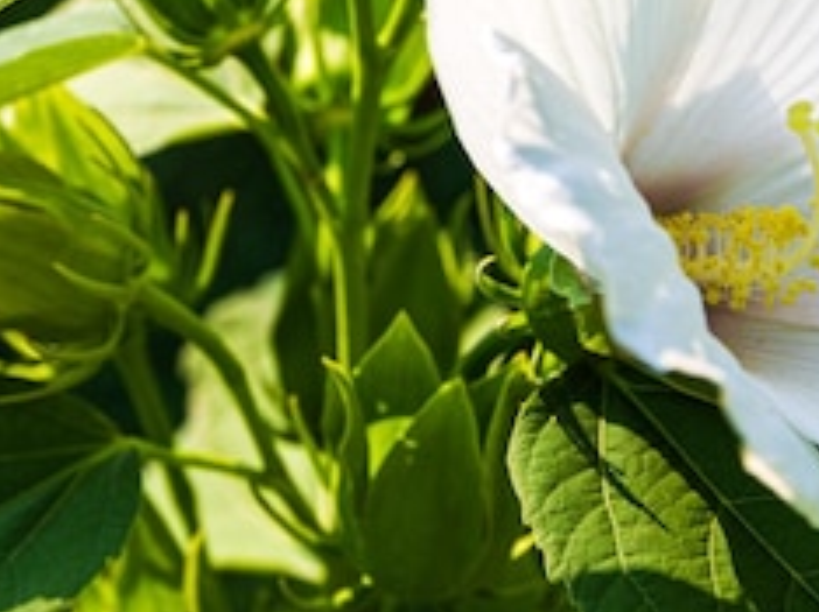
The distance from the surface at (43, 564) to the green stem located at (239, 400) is 0.046 metres.
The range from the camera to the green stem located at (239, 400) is 0.569 metres.
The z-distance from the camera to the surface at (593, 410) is 0.496 metres.
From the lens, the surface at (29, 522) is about 0.546 metres away.
